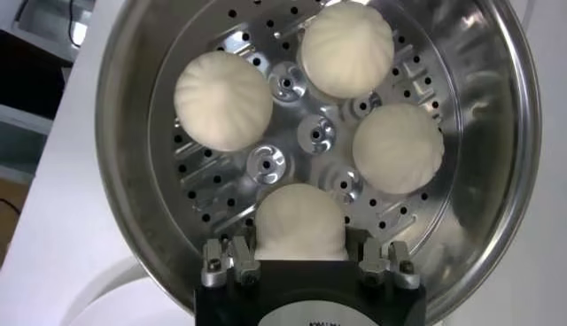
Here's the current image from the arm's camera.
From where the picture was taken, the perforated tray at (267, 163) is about 255 mm away.
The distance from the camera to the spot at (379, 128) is 237 mm.
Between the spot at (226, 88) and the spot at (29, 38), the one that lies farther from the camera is the spot at (29, 38).
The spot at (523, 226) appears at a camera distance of 445 mm.
